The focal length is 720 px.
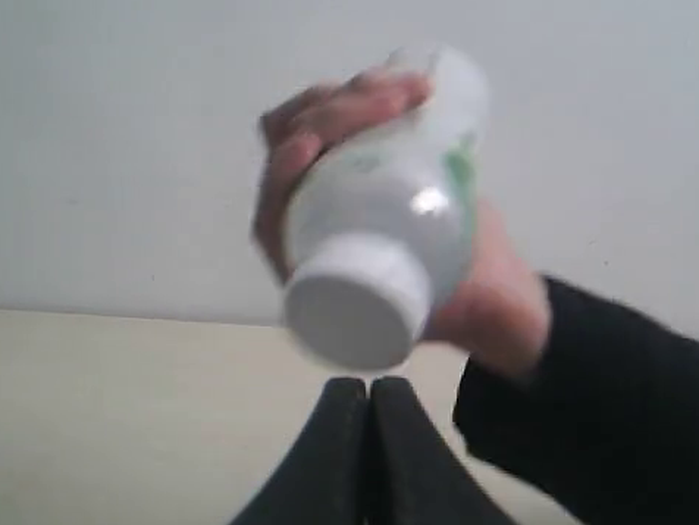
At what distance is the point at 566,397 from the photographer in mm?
279

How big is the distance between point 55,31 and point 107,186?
15.2 centimetres

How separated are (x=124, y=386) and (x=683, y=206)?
516 mm

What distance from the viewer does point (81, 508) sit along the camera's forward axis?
49.4 centimetres

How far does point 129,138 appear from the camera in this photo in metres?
0.706

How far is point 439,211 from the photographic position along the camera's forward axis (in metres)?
0.192

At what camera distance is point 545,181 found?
0.650 metres

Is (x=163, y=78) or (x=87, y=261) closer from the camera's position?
(x=163, y=78)

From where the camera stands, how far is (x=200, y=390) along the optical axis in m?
0.629

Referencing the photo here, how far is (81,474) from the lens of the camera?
0.529 meters

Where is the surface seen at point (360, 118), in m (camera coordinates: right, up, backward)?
(0.003, 0.046, -0.227)

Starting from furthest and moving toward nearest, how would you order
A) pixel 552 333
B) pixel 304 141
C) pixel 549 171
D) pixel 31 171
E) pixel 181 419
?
pixel 31 171 > pixel 549 171 > pixel 181 419 > pixel 552 333 > pixel 304 141

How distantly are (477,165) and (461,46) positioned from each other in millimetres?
107

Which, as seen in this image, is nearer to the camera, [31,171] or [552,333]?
[552,333]

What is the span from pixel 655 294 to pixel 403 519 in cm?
66.0

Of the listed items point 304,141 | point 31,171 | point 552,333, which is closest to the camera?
point 304,141

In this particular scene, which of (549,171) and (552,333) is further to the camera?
(549,171)

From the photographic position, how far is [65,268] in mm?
780

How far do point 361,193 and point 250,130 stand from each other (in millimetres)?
507

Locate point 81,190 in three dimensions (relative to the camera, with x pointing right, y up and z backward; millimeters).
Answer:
(-271, 73, -739)

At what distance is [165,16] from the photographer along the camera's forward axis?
0.651 m

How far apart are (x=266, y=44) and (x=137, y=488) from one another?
0.381 meters

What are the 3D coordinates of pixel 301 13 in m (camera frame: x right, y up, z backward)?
(-0.042, 0.218, -0.627)
